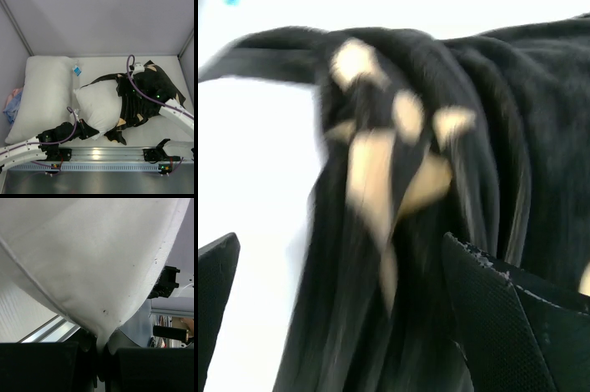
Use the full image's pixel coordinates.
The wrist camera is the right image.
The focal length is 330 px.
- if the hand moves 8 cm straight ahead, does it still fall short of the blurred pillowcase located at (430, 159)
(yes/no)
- No
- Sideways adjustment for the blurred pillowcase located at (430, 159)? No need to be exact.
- I'd say 4 cm right.
